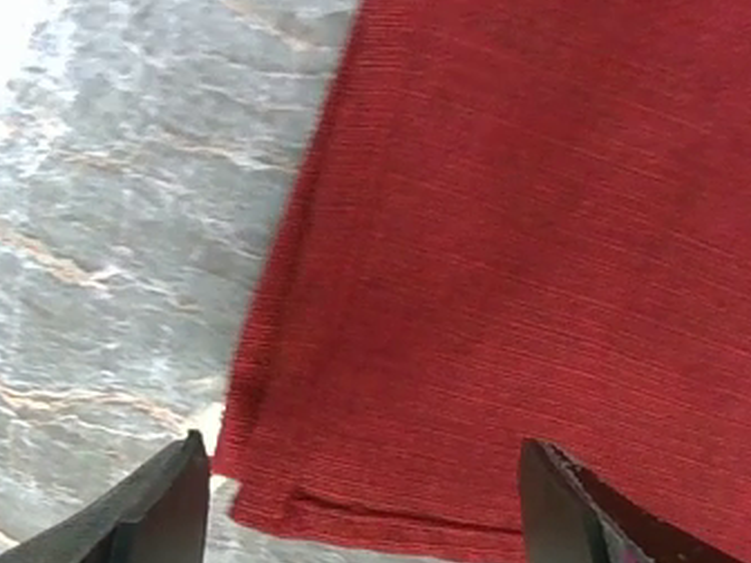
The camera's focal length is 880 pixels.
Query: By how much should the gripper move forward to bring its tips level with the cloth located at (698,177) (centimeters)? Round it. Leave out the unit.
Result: 5
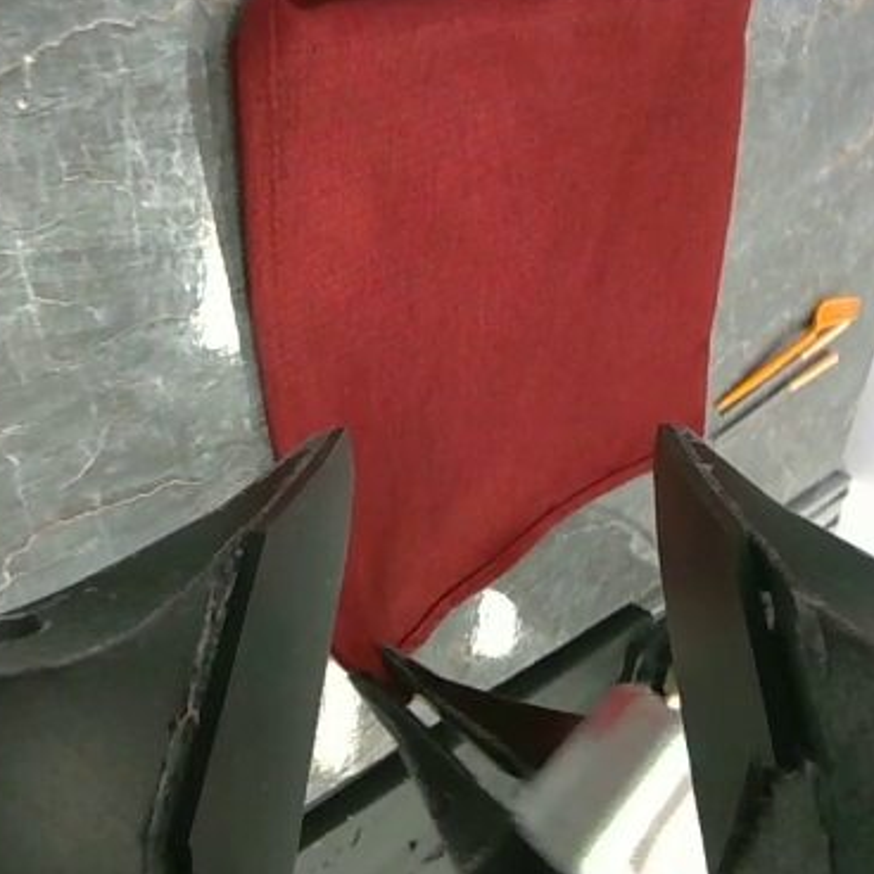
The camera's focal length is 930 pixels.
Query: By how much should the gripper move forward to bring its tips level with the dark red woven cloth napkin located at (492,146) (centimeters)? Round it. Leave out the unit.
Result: 17
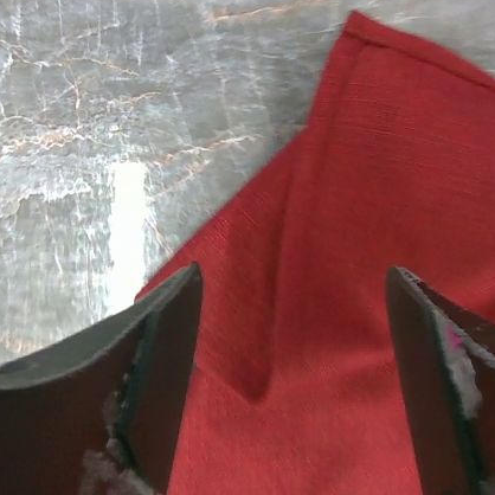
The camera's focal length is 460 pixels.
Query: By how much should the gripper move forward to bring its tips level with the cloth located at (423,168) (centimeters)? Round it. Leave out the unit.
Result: 4
